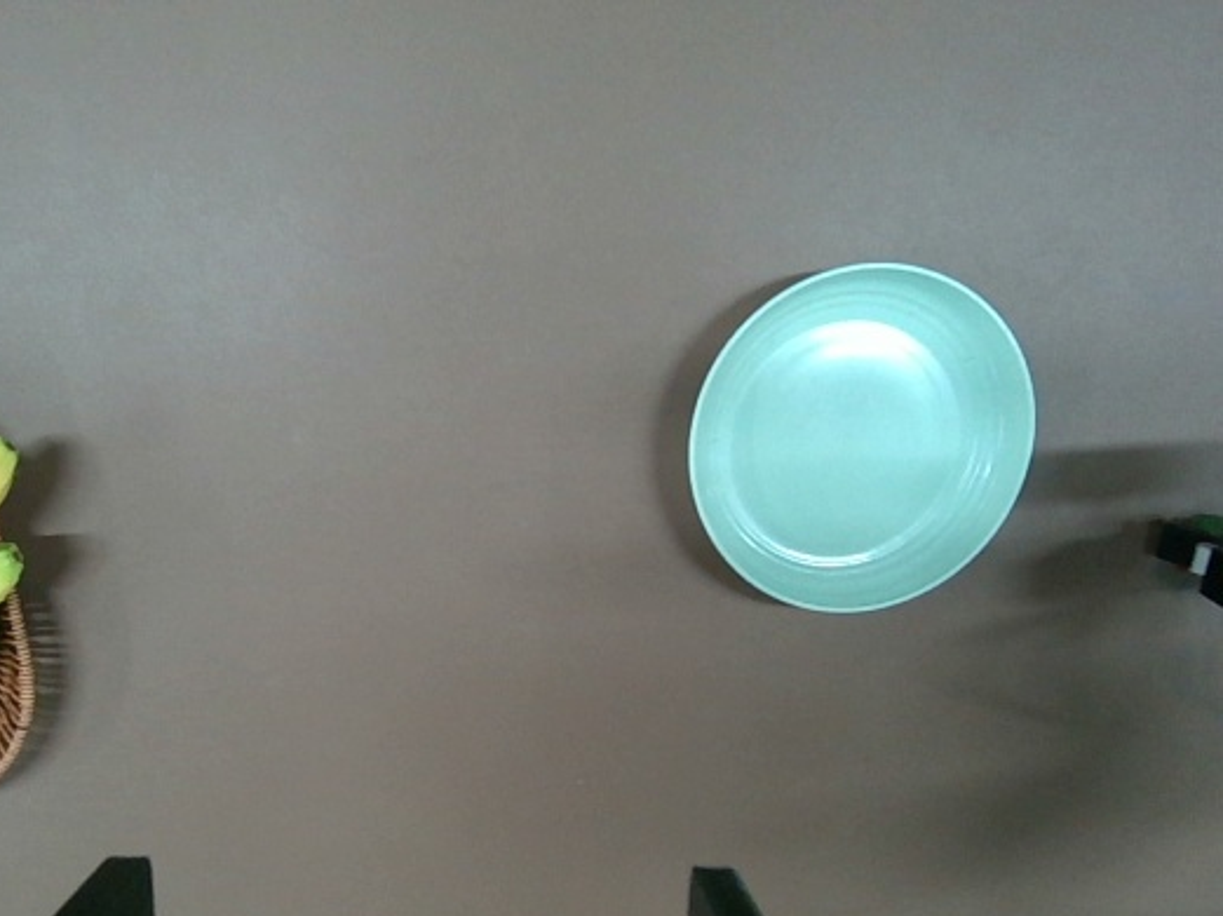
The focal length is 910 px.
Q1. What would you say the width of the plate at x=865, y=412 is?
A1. 19.5 centimeters

